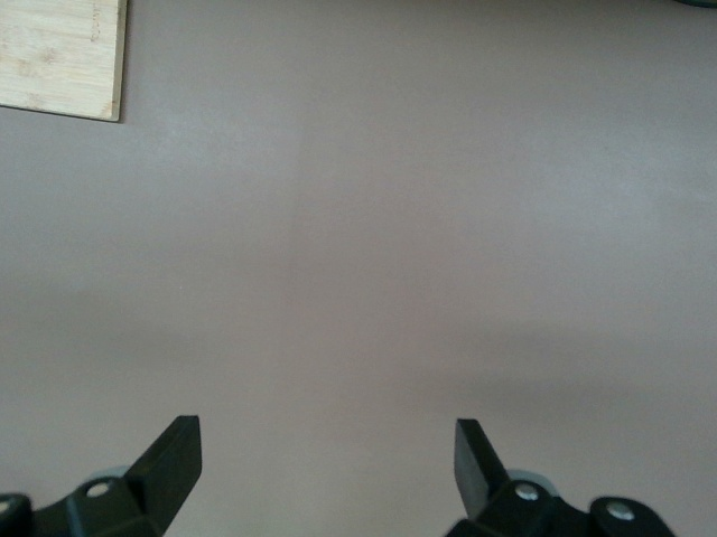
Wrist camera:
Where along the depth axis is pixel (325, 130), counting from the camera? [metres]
Around 0.545 metres.
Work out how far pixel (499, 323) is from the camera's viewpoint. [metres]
Around 0.573 metres.
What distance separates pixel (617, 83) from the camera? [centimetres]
Around 53.0 centimetres.
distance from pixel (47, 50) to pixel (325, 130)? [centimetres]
Around 35.4 centimetres.
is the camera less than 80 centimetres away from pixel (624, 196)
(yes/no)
Yes.
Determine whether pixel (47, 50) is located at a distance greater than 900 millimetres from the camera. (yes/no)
No.
